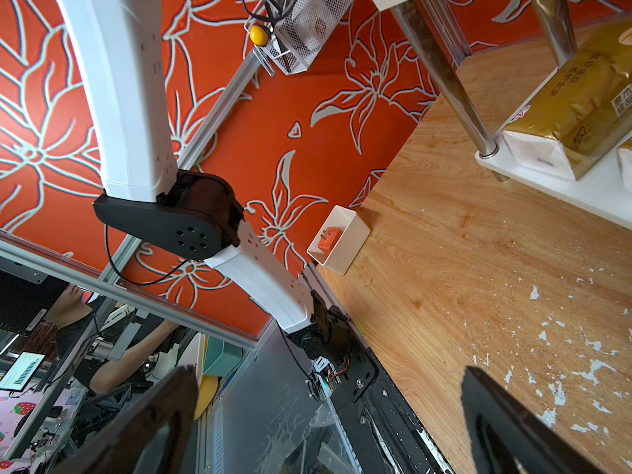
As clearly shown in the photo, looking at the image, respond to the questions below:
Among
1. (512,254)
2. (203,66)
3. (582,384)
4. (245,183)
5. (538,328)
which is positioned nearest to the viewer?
(582,384)

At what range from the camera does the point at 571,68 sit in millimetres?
303

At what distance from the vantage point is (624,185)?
0.869 ft

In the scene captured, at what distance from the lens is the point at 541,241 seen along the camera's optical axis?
0.368m

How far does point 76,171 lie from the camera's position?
1.849ft

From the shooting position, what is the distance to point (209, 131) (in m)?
0.620

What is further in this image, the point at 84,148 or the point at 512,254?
the point at 84,148

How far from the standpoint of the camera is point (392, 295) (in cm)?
52.9

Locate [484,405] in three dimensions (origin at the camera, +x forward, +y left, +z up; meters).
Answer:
(0.081, -0.052, -0.049)

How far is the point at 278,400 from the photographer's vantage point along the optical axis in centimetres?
62.5

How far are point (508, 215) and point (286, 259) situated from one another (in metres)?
0.571

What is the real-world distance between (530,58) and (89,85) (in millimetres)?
782

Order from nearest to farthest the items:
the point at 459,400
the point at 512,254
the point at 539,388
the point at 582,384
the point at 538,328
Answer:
the point at 582,384 < the point at 539,388 < the point at 538,328 < the point at 459,400 < the point at 512,254

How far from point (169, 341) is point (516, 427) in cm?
142.7

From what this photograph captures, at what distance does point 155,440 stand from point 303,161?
70.3cm

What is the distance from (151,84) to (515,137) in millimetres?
418

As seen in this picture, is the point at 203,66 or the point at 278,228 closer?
the point at 203,66

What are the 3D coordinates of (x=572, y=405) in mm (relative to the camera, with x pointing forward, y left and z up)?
(271, -273, -166)

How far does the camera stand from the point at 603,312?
28.5 centimetres

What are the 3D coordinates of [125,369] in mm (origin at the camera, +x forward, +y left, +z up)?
(1083, 721, -471)

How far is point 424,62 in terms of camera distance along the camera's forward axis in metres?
0.366

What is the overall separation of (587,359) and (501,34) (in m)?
0.763

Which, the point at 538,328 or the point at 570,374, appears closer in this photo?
the point at 570,374
